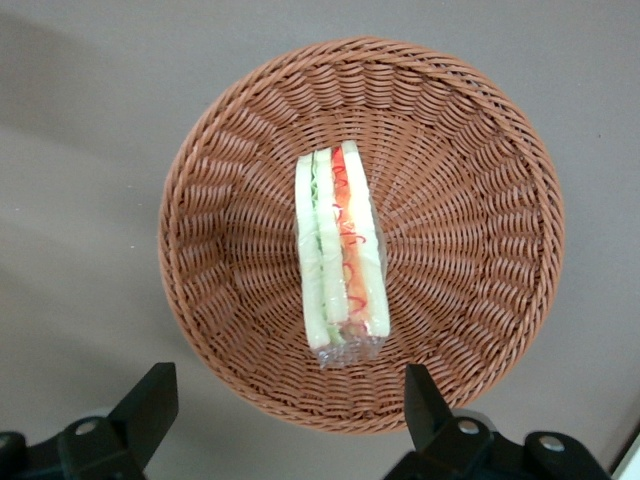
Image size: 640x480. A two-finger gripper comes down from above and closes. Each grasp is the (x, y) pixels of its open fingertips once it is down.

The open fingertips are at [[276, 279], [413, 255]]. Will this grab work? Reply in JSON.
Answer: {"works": true}

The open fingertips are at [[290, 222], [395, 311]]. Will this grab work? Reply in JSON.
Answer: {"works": false, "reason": "slips"}

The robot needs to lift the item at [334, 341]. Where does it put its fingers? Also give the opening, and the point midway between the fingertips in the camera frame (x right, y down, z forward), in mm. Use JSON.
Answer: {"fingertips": [[271, 270], [416, 255]], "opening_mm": 89, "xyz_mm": [13, 11, 238]}

